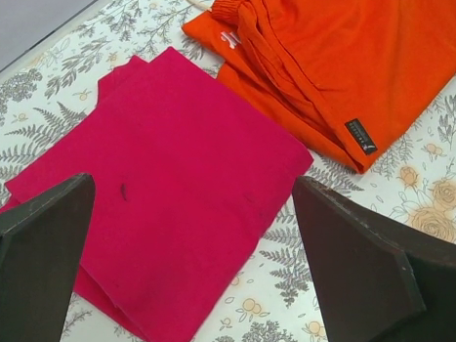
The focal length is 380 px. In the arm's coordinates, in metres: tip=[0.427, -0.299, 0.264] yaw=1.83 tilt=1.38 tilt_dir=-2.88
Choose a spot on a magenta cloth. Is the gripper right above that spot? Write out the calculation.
Magenta cloth: at (185, 134)
Where the gripper would land: (200, 276)
Gap right in the image ~ -0.016 m
Gap up in the image ~ 0.141 m
Image right, in the arm's axes = (cos(yaw), sin(yaw)) = (cos(1.83), sin(1.83)) = (-0.256, 0.967)
Image up, in the arm's axes = (-sin(yaw), cos(yaw)) = (-0.967, -0.256)
Move = gap right * image right + gap up * image up = -0.016 * (-0.256, 0.967) + 0.141 * (-0.967, -0.256) = (-0.132, -0.052) m
Target = tip + move = (0.427, -0.299) + (-0.132, -0.052) = (0.295, -0.351) m
Length of the move = sqrt((-0.132)**2 + (-0.052)**2) = 0.142 m
Lined up (within 0.02 m)? 0.142 >= 0.02, so no
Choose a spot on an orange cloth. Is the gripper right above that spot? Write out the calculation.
Orange cloth: at (351, 26)
Where the gripper would land: (200, 276)
Gap right in the image ~ 0.171 m
Gap up in the image ~ 0.264 m
Image right, in the arm's axes = (cos(yaw), sin(yaw)) = (cos(1.83), sin(1.83)) = (-0.256, 0.967)
Image up, in the arm's axes = (-sin(yaw), cos(yaw)) = (-0.967, -0.256)
Move = gap right * image right + gap up * image up = 0.171 * (-0.256, 0.967) + 0.264 * (-0.967, -0.256) = (-0.299, 0.098) m
Target = tip + move = (0.427, -0.299) + (-0.299, 0.098) = (0.128, -0.201) m
Length of the move = sqrt((-0.299)**2 + 0.098**2) = 0.315 m
Lined up (within 0.02 m)? 0.315 >= 0.02, so no
